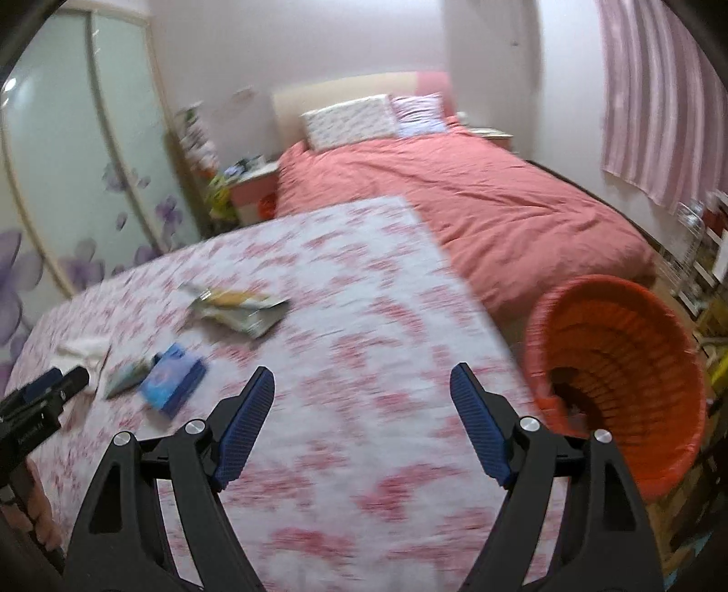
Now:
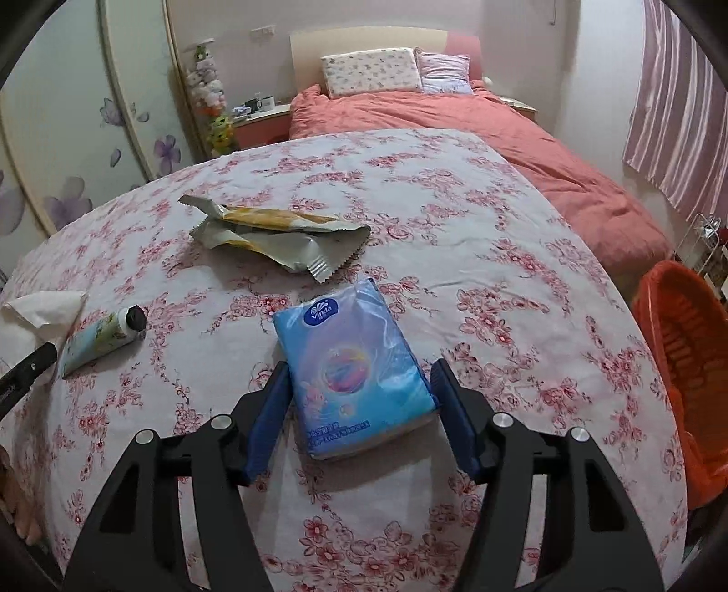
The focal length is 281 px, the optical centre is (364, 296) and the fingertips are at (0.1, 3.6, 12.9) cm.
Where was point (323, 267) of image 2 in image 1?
[259, 328]
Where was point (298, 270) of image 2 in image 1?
[247, 331]
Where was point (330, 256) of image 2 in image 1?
[263, 322]
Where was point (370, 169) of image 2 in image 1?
[305, 251]
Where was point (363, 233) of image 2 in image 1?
[286, 305]
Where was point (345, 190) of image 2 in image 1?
[285, 271]
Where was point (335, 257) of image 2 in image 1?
[266, 322]
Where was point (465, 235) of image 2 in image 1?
[354, 297]
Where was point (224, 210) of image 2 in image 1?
[207, 292]
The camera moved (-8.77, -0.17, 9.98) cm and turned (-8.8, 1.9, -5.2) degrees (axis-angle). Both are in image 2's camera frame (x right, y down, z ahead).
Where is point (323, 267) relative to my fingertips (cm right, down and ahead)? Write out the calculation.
In image 1: (259, 328)
Lens distortion: too large to triangulate
Depth ~ 15.4 cm
Right of the camera = (x - centre x) * depth / focal length = (323 - 364) * 15.4 / 281 = -2.2 cm
Down from the camera = (y - centre y) * depth / focal length = (267 - 296) * 15.4 / 281 = -1.6 cm
Offset = (right, down, depth) - fingertips = (-2.2, -1.6, 15.4) - (0.1, 3.6, 12.9) = (-2.3, -5.2, 2.5) cm
Between the fingers? no
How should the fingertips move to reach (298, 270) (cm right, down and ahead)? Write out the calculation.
In image 1: (247, 331)
Lens distortion: too large to triangulate
Depth ~ 15.6 cm
Right of the camera = (x - centre x) * depth / focal length = (298 - 364) * 15.6 / 281 = -3.7 cm
Down from the camera = (y - centre y) * depth / focal length = (270 - 296) * 15.6 / 281 = -1.4 cm
Offset = (right, down, depth) - fingertips = (-3.7, -1.4, 15.6) - (0.1, 3.6, 12.9) = (-3.8, -5.0, 2.7) cm
Between the fingers? no
